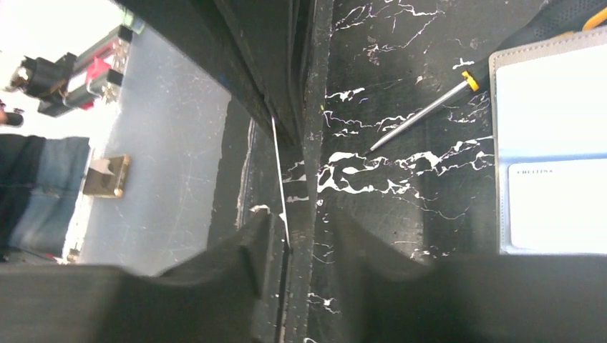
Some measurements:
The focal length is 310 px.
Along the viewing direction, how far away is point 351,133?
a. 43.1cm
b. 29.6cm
b
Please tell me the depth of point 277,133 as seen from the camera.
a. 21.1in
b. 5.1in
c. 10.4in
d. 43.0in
b
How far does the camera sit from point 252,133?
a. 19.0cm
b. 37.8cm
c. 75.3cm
b
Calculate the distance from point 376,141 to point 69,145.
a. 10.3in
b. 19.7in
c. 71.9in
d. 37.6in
d
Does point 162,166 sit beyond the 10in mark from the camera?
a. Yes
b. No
a
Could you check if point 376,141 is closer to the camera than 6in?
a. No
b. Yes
a
